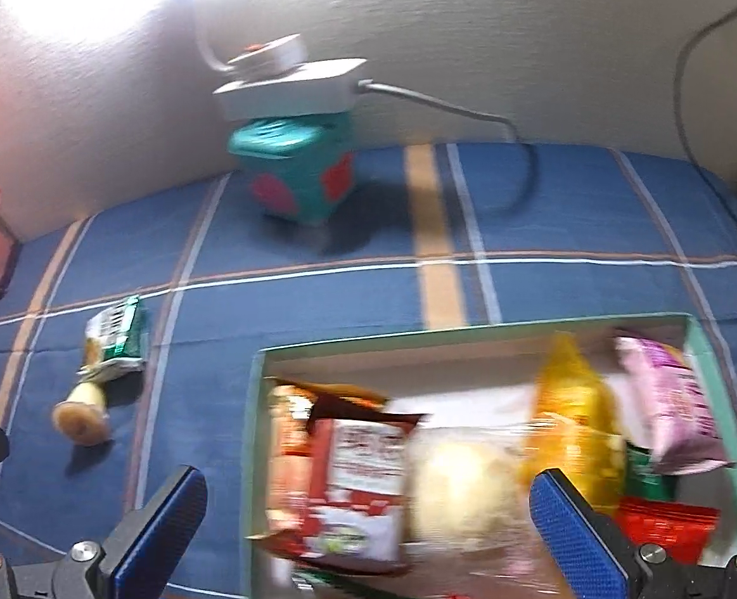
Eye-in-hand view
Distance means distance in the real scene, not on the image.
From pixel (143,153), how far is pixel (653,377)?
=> About 19.3 inches.
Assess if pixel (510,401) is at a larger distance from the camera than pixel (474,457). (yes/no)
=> Yes.
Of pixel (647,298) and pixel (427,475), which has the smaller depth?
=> Pixel (427,475).
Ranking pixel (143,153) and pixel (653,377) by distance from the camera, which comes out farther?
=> Pixel (143,153).
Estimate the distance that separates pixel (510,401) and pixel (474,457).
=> About 2.5 inches.
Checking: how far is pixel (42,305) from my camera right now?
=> About 12.9 inches.
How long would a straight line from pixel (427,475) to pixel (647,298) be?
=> About 8.9 inches.
